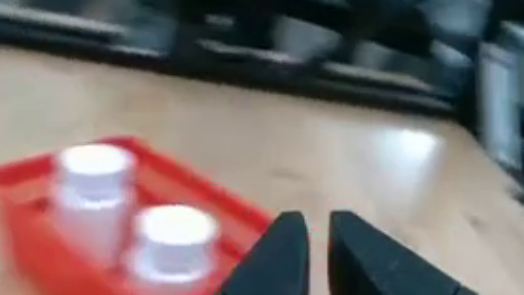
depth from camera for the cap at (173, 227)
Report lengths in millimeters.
314 millimeters

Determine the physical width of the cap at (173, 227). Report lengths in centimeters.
3.7 centimeters

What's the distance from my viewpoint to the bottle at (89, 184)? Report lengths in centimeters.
34.7 centimeters

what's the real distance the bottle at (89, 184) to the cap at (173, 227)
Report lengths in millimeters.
64 millimeters

